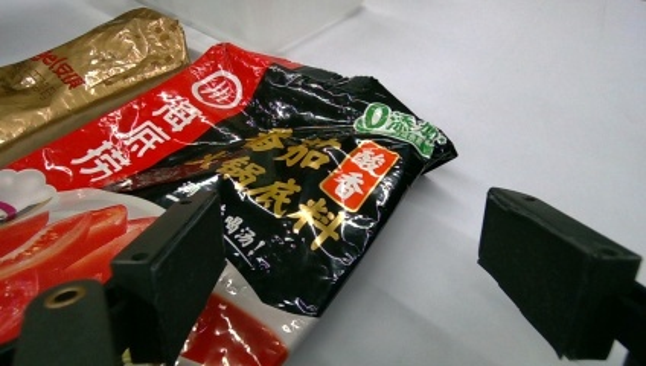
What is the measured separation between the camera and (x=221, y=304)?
0.099 metres

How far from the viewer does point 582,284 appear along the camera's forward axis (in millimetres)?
64

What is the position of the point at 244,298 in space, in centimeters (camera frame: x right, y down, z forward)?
(-2.4, 3.5, 10.1)

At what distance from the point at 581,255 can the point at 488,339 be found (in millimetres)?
73

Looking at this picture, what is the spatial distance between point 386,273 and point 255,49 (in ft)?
0.586

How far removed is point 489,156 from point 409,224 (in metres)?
0.066

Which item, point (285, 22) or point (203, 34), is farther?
point (203, 34)

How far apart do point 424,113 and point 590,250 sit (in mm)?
150

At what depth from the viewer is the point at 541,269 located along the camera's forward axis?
73 millimetres

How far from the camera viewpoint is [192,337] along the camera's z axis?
9.4cm

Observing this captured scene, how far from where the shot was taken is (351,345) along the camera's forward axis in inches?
4.73

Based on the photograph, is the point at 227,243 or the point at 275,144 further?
the point at 275,144

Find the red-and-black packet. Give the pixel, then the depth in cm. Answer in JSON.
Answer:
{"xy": [305, 191], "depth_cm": 12.4}

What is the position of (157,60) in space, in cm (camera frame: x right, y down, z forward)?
(-10.5, -7.8, 20.9)

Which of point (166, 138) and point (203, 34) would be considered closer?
point (166, 138)

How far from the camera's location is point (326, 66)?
0.235 metres

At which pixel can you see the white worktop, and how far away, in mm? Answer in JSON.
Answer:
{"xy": [534, 92], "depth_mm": 214}

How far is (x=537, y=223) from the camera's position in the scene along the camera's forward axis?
0.074 meters

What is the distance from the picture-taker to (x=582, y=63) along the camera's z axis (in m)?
0.234
